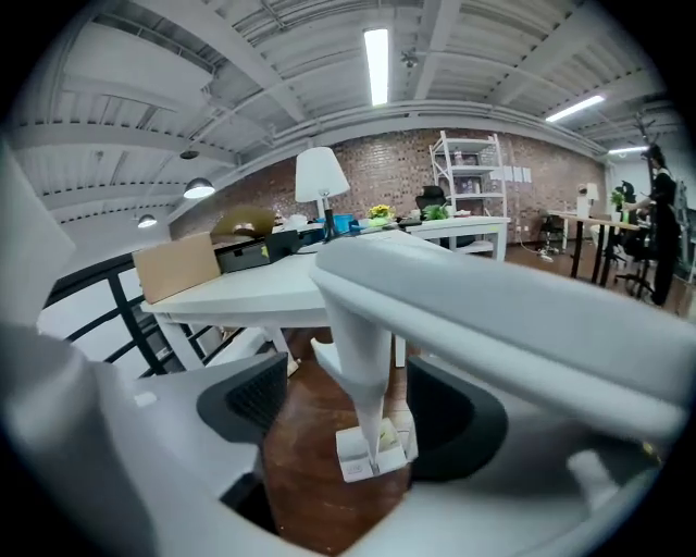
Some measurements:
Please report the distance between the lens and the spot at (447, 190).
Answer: ~2.48 meters
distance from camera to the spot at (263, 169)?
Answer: ~3.01 meters
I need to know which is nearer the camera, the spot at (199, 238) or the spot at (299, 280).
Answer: The spot at (299, 280)
